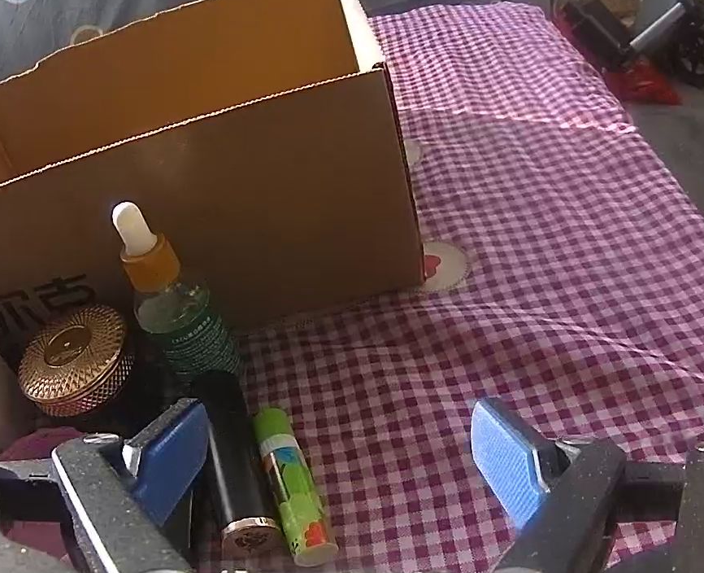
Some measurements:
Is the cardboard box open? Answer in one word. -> Yes
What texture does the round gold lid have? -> The gold lid has a raised, faceted diamond-like texture.
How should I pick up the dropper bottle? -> Grip it gently around its body and keep it upright, without squeezing the white rubber bulb.
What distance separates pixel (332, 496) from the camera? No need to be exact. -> 21 cm
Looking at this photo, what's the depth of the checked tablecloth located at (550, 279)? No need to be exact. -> 26 cm
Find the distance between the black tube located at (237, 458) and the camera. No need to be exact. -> 21 cm
